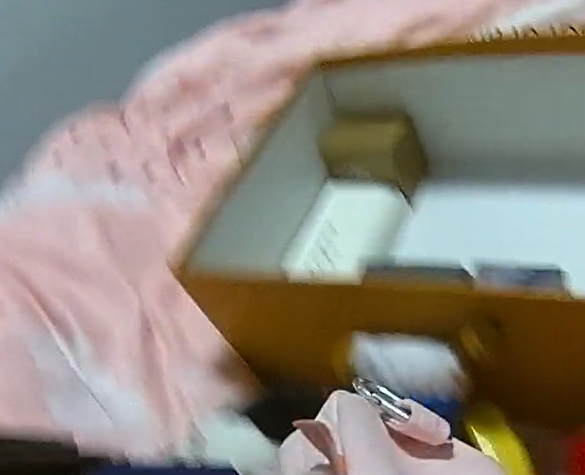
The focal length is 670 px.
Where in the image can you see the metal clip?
(379,400)

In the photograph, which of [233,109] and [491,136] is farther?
[233,109]

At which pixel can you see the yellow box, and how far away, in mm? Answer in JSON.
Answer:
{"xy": [500, 332], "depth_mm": 293}

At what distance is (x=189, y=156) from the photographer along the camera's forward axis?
2.317ft

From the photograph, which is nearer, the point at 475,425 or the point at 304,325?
the point at 475,425

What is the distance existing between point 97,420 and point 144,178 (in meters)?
0.336

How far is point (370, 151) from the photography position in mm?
486

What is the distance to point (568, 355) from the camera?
11.10 inches

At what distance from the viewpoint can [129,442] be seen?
0.392 meters

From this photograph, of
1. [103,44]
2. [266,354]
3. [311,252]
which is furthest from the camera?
[103,44]

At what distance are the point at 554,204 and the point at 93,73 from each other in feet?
4.728

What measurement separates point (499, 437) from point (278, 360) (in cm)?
15.6

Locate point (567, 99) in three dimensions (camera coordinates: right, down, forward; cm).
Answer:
(18.2, -9.9, 42.5)

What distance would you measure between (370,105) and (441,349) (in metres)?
0.262

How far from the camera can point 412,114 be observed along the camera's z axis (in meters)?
0.499

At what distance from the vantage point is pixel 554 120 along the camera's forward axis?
44.3 centimetres

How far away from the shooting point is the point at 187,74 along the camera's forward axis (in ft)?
2.592

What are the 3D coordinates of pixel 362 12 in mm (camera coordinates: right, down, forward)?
(68, -247, 700)

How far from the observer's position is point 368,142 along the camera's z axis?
492 millimetres
